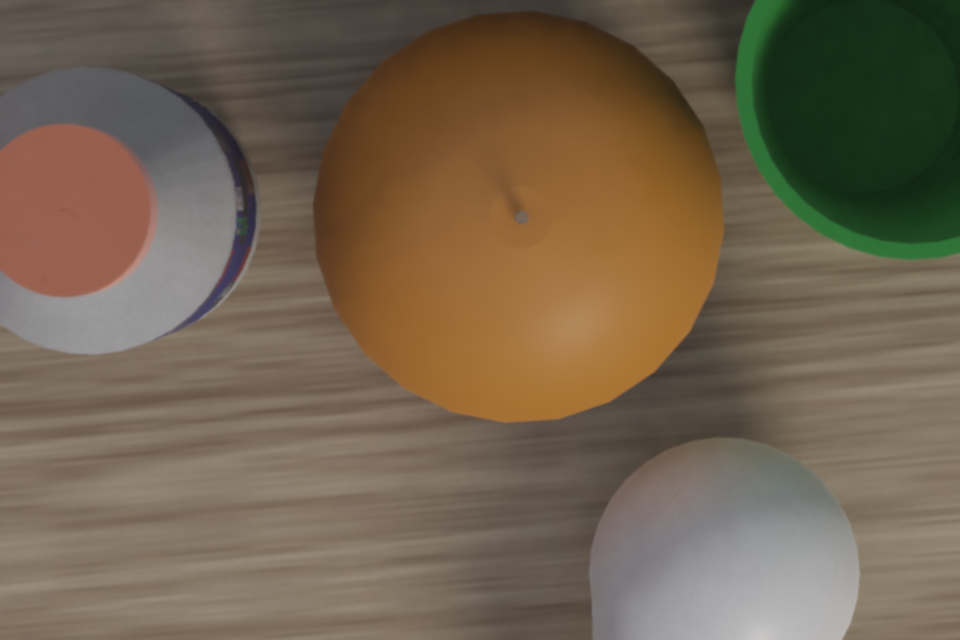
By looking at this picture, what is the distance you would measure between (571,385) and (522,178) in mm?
43

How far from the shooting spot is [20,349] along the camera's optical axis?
654mm

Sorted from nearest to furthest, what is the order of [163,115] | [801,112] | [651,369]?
[163,115] → [651,369] → [801,112]

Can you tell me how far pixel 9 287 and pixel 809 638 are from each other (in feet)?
0.559

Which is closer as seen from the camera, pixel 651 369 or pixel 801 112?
pixel 651 369

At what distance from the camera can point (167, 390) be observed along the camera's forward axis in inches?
25.76

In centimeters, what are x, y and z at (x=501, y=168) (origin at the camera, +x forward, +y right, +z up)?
(57.9, 0.4, 2.8)

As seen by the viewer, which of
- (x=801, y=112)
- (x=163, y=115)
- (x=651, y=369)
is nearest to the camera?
(x=163, y=115)

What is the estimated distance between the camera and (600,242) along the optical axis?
0.581 meters

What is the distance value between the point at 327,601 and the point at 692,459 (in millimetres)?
89

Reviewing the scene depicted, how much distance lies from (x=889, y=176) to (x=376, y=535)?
0.429ft

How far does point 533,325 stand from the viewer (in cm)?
58.4

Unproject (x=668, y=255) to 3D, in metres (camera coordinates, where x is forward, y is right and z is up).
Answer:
(0.589, 0.036, 0.012)

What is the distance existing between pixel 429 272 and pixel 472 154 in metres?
0.023

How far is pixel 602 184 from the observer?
58.1 centimetres

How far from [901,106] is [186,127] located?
162mm

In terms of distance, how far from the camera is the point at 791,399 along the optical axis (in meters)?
0.655

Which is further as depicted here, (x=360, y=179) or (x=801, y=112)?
(x=801, y=112)

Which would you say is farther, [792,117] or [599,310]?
[792,117]

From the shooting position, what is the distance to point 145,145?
55.8cm

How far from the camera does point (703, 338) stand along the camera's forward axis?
0.654 meters

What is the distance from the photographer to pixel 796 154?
0.649 meters

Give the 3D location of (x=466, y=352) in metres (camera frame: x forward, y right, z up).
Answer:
(0.588, -0.003, -0.006)
